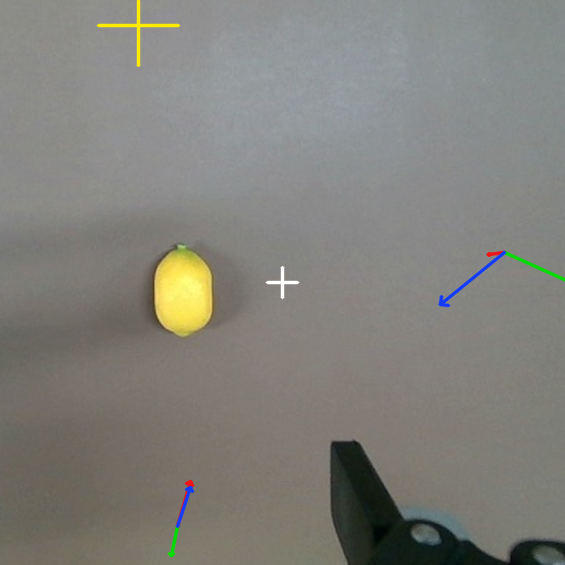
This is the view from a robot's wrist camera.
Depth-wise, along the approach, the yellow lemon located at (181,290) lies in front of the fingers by 39.4 cm.
